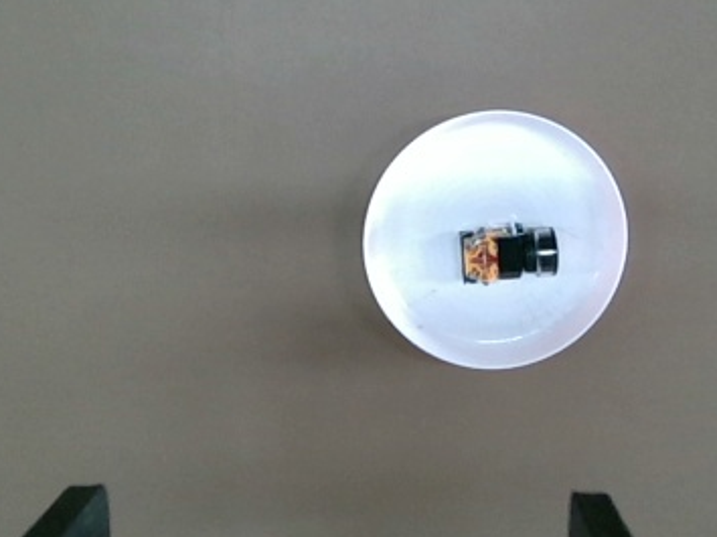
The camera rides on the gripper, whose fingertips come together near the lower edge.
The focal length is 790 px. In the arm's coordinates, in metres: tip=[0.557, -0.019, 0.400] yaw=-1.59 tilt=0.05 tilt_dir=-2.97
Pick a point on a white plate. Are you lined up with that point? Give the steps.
White plate: at (485, 167)
Going straight down, the gripper lands at: (371, 221)
Gap right in the image ≈ 0.080 m
Gap up in the image ≈ 0.036 m
Image right, in the arm's axes = (cos(yaw), sin(yaw)) = (cos(-1.59), sin(-1.59)) = (-0.019, -1.000)
Image up, in the arm's axes = (-sin(yaw), cos(yaw)) = (1.000, -0.019)
Move = gap right × image right + gap up × image up = 0.080 × (-0.019, -1.000) + 0.036 × (1.000, -0.019) = (0.034, -0.081) m
Goal = tip + move = (0.557, -0.019) + (0.034, -0.081) = (0.591, -0.100) m
Distance to move = √(0.034² + (-0.081)²) = 0.088 m
Lined up (within 0.02 m)? 0.088 ≥ 0.02, so no
